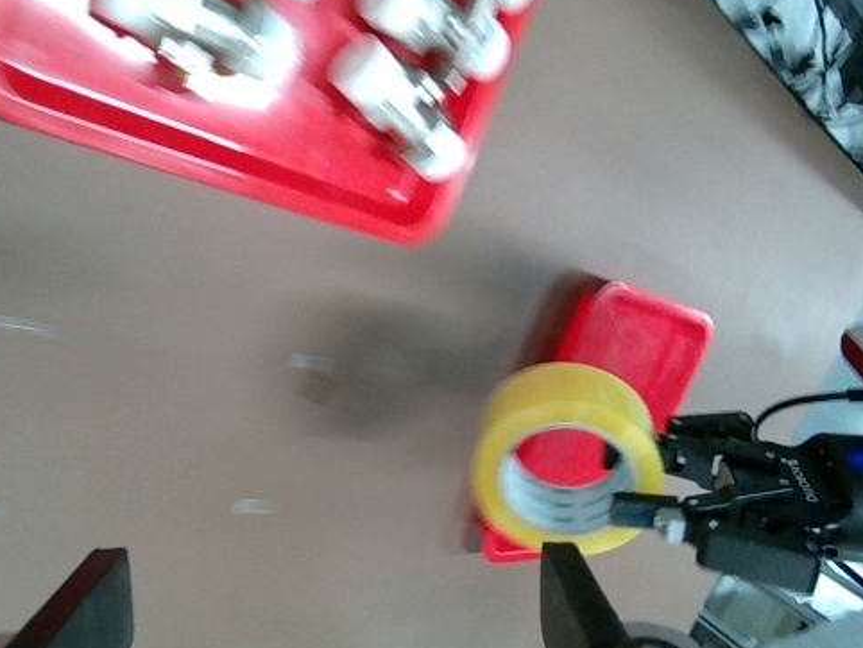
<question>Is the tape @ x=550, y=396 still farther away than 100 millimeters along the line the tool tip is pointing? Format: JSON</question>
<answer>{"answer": true}</answer>
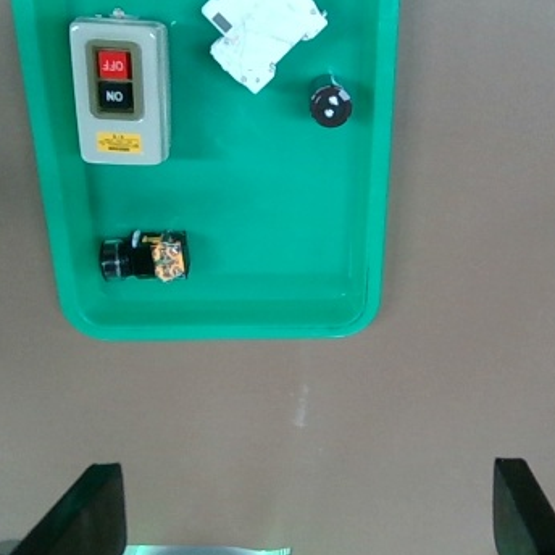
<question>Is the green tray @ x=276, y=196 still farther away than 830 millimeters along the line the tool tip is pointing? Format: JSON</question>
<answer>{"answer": false}</answer>
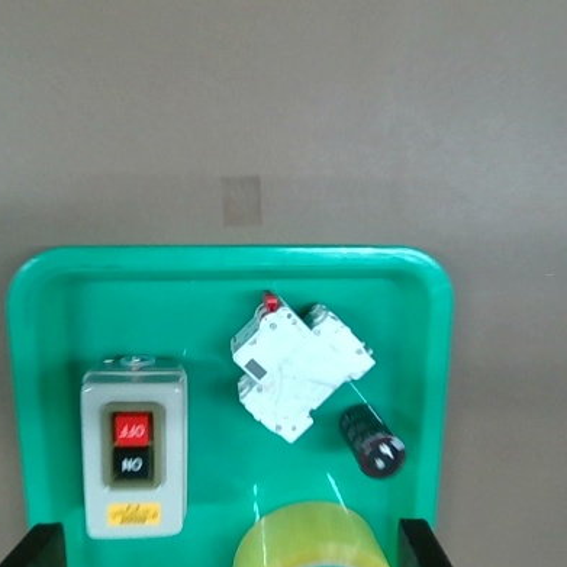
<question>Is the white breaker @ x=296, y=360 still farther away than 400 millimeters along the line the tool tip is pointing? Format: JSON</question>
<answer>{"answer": false}</answer>
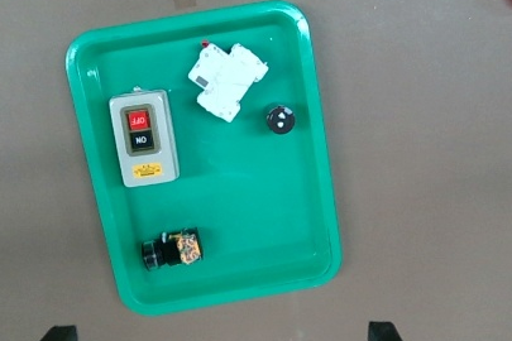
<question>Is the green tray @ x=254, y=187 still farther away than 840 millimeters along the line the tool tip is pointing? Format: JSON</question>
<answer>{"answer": false}</answer>
